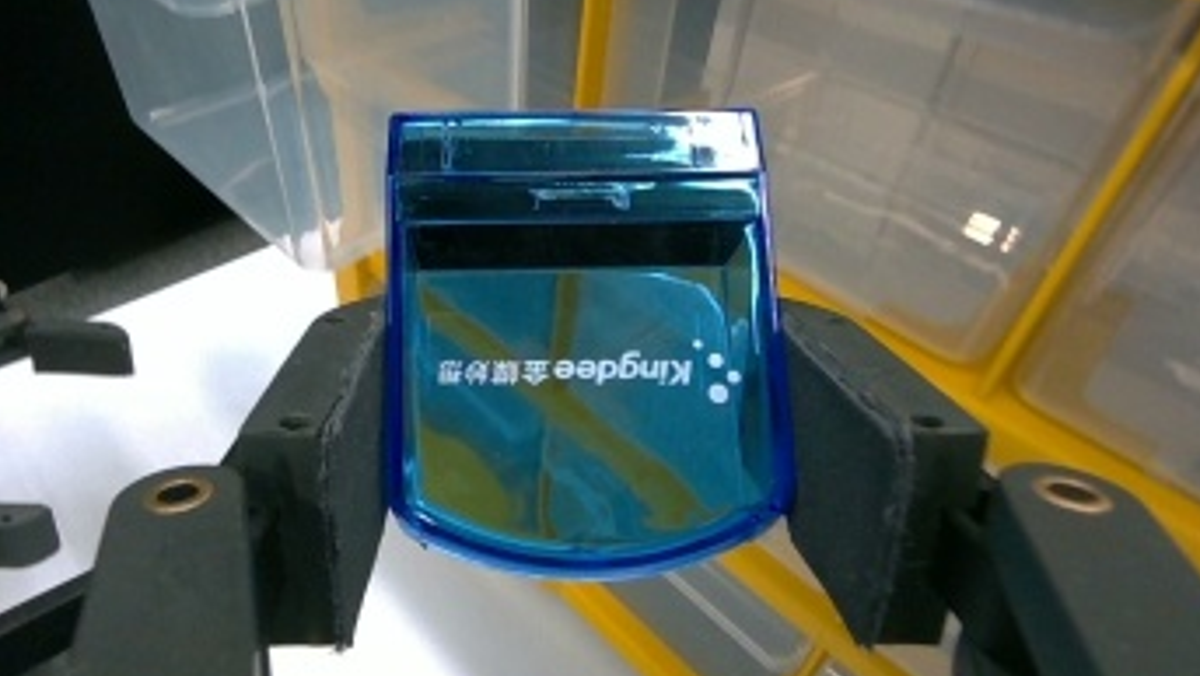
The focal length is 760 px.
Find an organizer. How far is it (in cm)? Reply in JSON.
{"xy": [942, 68], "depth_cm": 14.5}
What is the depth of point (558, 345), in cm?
9.4
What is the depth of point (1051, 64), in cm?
12.9
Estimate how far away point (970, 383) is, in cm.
16.4
